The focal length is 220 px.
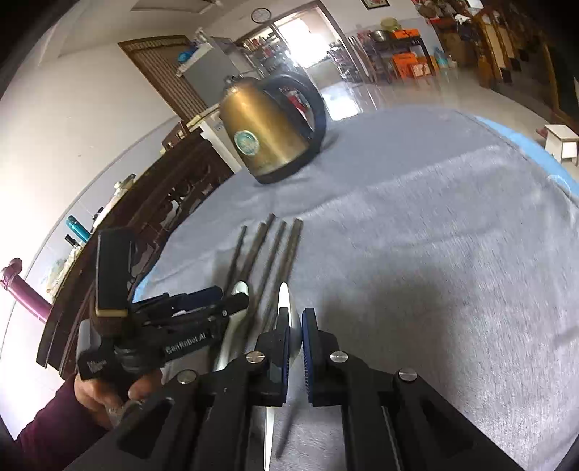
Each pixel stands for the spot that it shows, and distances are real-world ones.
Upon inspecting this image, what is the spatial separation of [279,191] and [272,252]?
0.477ft

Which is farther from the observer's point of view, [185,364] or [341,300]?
[185,364]

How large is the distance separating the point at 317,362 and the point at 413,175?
0.810 feet

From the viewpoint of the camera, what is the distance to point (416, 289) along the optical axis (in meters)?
0.155

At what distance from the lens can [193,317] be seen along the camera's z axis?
0.163 m

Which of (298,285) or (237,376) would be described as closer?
(237,376)

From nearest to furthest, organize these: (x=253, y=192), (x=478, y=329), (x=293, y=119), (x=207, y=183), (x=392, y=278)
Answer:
(x=478, y=329) < (x=392, y=278) < (x=293, y=119) < (x=253, y=192) < (x=207, y=183)

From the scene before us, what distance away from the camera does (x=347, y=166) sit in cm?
31.3

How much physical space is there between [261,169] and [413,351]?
1.239 ft

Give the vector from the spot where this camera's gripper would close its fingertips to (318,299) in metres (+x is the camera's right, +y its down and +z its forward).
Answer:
(0.022, 0.004, 0.070)

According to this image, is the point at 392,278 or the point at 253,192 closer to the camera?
the point at 392,278

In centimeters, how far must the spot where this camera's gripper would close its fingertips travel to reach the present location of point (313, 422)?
8.8

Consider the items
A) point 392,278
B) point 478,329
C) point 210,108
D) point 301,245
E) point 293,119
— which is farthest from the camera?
point 210,108

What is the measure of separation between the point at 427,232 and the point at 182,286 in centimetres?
37.3

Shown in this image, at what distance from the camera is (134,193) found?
50.0 cm

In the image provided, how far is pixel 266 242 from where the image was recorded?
0.298 meters

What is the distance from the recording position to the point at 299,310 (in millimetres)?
202

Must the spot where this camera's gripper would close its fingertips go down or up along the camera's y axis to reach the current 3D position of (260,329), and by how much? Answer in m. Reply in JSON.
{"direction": "down", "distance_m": 0.037}

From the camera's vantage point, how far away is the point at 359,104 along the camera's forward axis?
7.367 ft

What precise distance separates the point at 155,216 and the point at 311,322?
2.107ft

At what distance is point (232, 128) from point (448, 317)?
42.1 cm

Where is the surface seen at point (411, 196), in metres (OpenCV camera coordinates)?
(0.129, -0.064, 0.212)

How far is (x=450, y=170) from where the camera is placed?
20.1 centimetres

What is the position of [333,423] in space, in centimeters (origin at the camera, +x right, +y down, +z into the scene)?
(2.9, 12.0, 12.3)

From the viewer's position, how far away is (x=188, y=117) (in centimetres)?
198.6

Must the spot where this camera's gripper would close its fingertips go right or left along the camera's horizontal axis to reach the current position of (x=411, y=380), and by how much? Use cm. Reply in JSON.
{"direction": "right", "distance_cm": 3.9}

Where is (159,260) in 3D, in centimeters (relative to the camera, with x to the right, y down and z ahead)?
(-35.5, 1.3, 51.5)
